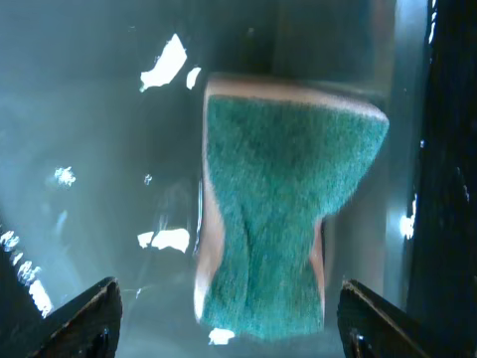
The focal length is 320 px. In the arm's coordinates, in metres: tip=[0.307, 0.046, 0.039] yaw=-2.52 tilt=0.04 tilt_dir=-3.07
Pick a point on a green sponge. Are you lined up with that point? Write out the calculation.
Green sponge: pixel (281, 199)
Where the gripper would land: (226, 260)
Offset right in the image ~ 0.017 m
Offset up in the image ~ 0.024 m
Image right, in the arm's axes = (cos(yaw), sin(yaw)) = (cos(-2.52), sin(-2.52)) = (-0.813, -0.582)
Image up, in the arm's axes = (-sin(yaw), cos(yaw)) = (0.582, -0.813)
Move = offset right * image right + offset up * image up = 0.017 * (-0.813, -0.582) + 0.024 * (0.582, -0.813) = (0.000, -0.029) m
Goal = tip + move = (0.307, 0.046) + (0.000, -0.029) = (0.307, 0.017) m
Length of the move = sqrt(0.000**2 + (-0.029)**2) = 0.029 m
Lined up (within 0.02 m)? 0.029 >= 0.02, so no
